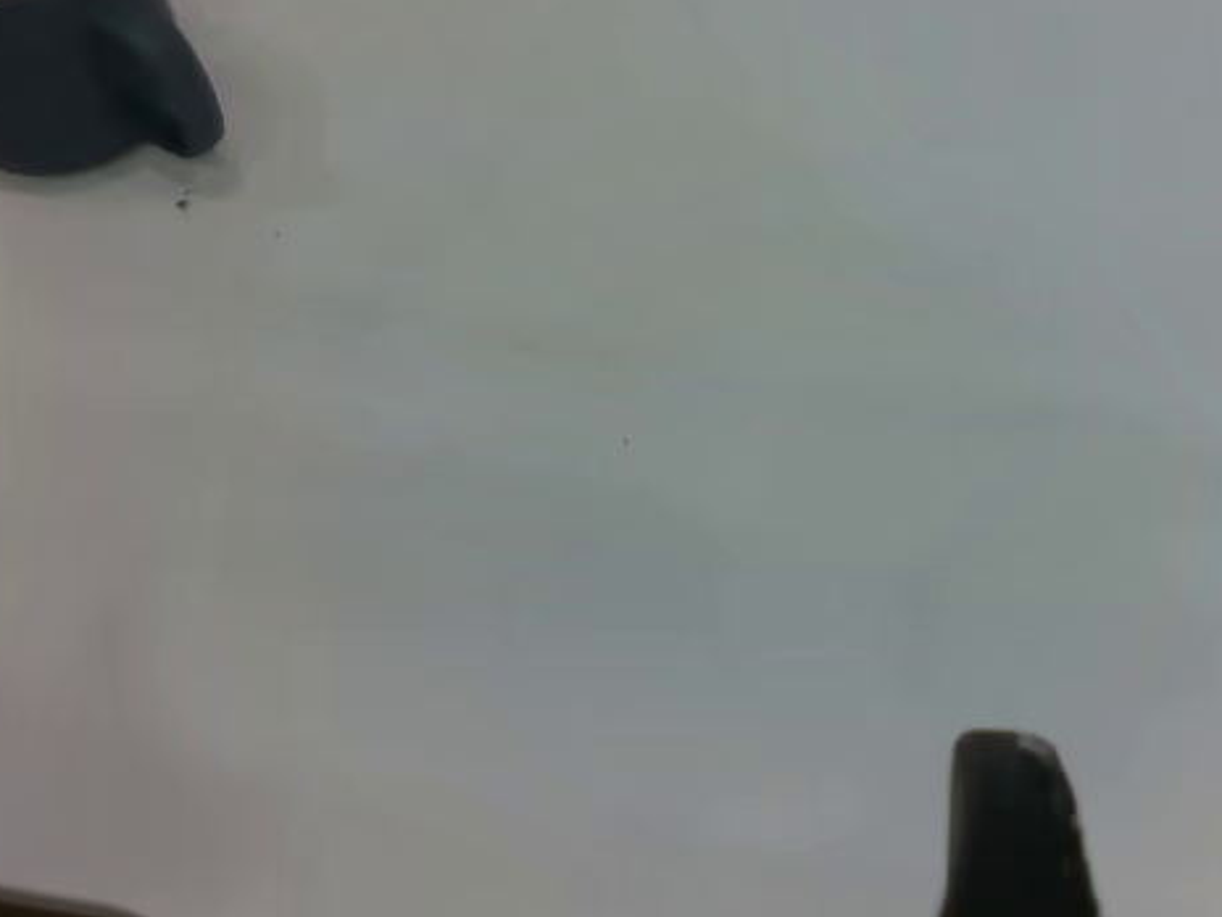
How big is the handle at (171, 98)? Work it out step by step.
Real span ≈ 5.7 cm
Edge pixels: (118, 19), (207, 152)
Span in pixels = √((207 - 118)² + (152 - 19)²) = 160 px
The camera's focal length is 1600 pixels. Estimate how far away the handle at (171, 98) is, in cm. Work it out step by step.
Depth = focal length × real span / span in pixels = 1600 × 5.7 / 160 = 57.0 cm
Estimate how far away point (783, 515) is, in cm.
52.7
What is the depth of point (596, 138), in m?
0.60
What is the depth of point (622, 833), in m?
0.47
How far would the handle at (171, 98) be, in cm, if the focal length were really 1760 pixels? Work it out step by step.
Depth = focal length × real span / span in pixels = 1760 × 5.7 / 160 = 62.7 cm
